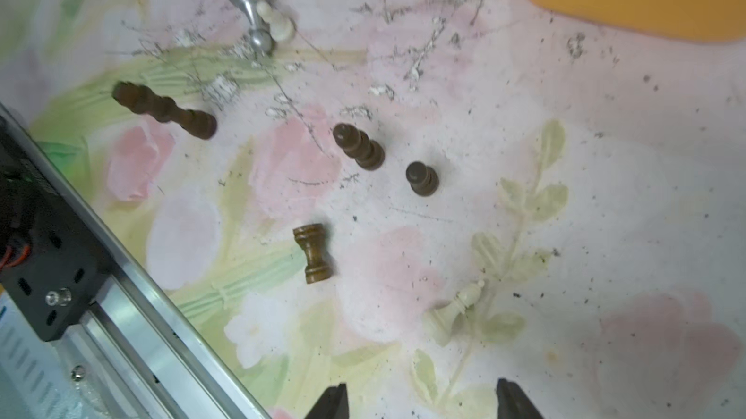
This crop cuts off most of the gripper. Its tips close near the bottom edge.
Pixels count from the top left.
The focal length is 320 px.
Please say distance from gripper finger tip until the small white pawn at (x=281, y=25). In millimeters, please.
219 mm in a straight line.
